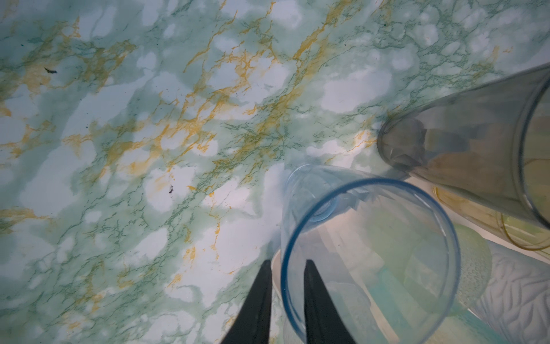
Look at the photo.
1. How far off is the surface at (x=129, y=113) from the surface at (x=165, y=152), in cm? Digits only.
5.0
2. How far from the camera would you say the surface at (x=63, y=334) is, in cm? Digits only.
21.4
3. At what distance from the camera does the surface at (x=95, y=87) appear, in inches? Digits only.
7.6
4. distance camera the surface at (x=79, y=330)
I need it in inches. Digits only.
8.5
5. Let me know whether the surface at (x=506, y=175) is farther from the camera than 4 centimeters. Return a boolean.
True
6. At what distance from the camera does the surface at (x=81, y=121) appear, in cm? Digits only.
19.5
